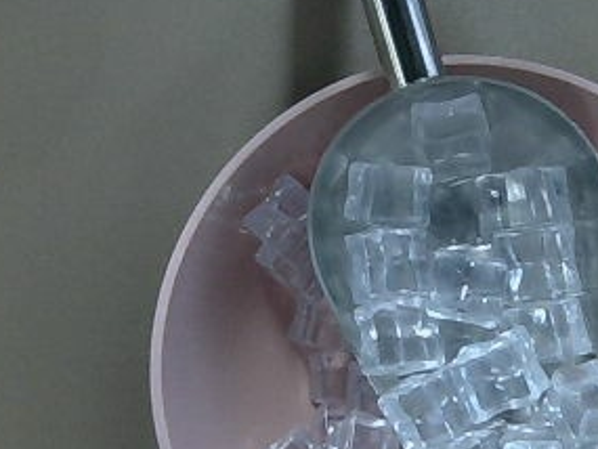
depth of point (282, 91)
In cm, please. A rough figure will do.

43cm

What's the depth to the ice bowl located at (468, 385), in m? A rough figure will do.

0.31m

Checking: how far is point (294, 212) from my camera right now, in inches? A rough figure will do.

14in

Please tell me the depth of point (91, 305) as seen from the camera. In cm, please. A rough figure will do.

42cm

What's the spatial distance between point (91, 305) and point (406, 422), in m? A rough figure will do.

0.16m

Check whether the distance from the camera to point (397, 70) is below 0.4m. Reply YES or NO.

YES

